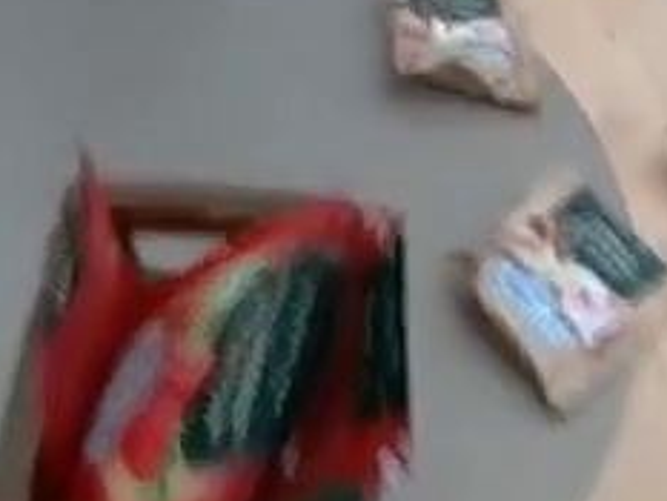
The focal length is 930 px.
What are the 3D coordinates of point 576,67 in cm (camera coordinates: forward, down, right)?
(37.6, -7.4, 10.0)

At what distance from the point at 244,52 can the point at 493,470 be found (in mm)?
187

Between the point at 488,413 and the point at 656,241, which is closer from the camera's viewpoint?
the point at 488,413

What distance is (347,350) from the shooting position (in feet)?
0.581

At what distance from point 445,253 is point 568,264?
1.58 inches

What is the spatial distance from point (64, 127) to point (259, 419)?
0.185 m

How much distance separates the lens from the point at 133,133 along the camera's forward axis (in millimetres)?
325

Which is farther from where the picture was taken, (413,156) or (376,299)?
(413,156)

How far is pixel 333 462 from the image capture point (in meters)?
0.167

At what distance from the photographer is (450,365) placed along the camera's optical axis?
275 millimetres

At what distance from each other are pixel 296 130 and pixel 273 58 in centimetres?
3.8

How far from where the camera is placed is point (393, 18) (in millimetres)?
371

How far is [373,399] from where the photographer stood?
0.549ft

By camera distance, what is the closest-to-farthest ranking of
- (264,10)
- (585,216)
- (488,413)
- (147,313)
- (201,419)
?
(201,419) < (147,313) < (488,413) < (585,216) < (264,10)

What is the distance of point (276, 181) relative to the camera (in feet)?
1.038

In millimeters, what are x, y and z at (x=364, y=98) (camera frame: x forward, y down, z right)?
(348, -55, 13)

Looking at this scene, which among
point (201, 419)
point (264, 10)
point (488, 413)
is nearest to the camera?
point (201, 419)

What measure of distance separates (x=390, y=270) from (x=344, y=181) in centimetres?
13.9

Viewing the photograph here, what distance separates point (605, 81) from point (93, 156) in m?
0.199

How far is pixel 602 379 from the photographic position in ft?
0.897

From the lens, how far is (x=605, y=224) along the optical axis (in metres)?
0.307

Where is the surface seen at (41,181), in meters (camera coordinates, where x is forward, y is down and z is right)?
(0.306, -0.020, -0.089)

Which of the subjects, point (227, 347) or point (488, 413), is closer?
point (227, 347)
